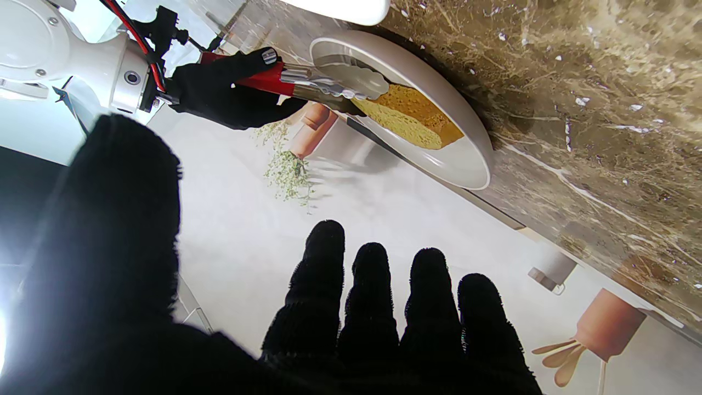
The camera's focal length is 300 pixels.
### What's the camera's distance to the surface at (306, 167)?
82.8 centimeters.

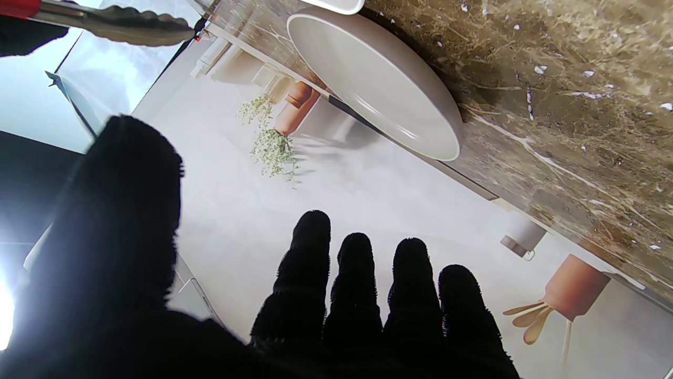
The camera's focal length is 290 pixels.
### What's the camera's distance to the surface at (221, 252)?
81.2 centimeters.

